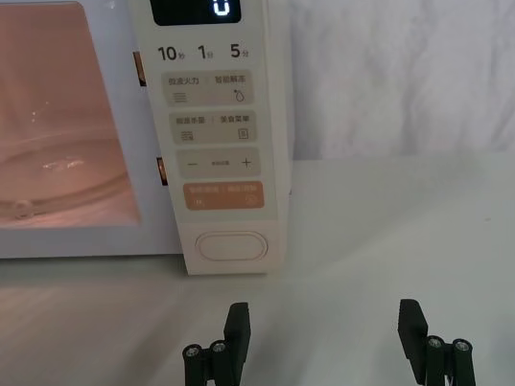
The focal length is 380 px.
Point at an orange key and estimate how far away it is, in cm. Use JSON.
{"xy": [222, 194], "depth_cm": 27.8}
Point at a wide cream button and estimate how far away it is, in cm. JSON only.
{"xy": [231, 248], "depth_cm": 30.1}
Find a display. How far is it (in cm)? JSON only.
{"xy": [192, 1], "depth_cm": 21.9}
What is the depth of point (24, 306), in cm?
30.2
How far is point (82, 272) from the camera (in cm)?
33.7
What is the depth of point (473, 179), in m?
0.49
